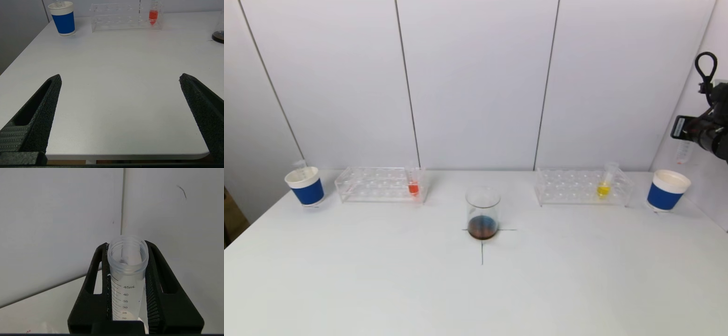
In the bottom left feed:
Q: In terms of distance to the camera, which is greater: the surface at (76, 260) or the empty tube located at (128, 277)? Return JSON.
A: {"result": "surface at (76, 260)"}
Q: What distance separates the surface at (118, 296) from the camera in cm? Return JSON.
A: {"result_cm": 16.1}
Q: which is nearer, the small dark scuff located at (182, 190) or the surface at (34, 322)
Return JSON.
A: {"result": "small dark scuff located at (182, 190)"}
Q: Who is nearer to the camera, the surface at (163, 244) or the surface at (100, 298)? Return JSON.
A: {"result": "surface at (100, 298)"}
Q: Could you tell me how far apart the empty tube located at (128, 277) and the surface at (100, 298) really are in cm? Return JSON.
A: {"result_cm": 4.2}
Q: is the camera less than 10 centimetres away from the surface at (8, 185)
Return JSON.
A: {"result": false}
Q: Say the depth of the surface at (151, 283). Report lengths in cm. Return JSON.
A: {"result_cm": 12.0}
